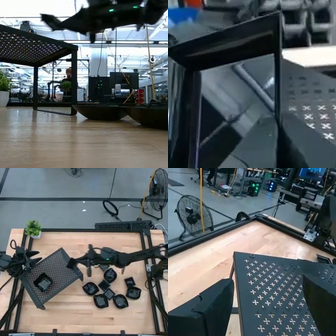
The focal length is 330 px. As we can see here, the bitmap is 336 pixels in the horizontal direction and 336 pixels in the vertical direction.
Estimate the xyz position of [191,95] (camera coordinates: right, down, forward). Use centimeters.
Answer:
(-2.6, 0.5, 13.9)

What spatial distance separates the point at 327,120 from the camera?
0.23 metres

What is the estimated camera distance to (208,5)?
46.6 centimetres

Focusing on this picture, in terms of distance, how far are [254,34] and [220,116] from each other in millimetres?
36

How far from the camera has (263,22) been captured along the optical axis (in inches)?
5.11

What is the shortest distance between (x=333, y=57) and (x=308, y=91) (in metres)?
0.39

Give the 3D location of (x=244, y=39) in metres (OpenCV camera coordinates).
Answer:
(-0.003, -0.019, 0.134)

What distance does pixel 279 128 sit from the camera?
3.66 inches

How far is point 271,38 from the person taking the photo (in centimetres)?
13.3

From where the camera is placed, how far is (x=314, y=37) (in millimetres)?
2122

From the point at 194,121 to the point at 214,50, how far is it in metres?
0.03

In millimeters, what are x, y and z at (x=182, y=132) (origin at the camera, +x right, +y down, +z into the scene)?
(-29, 20, 134)

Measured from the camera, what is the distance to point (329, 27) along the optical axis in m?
2.08

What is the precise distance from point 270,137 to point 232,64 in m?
0.06

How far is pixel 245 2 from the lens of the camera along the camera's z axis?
462 millimetres

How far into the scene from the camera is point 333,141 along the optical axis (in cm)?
21.2
